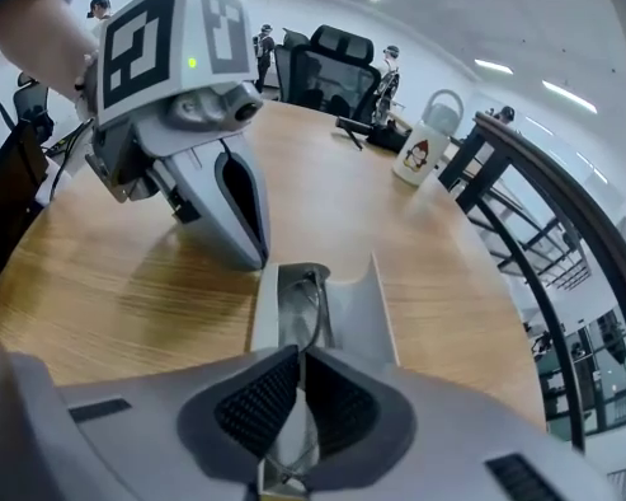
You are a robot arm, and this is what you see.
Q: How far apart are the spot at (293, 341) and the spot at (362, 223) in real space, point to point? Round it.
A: 7 in
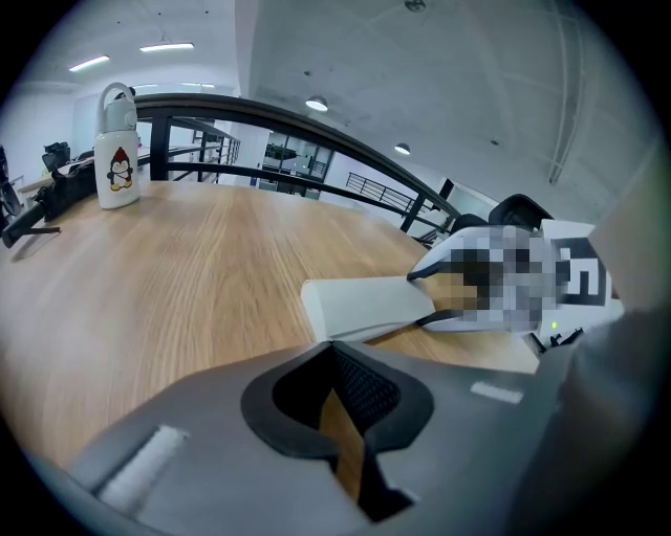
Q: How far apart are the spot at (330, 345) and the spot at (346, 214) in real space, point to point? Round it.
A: 17 in
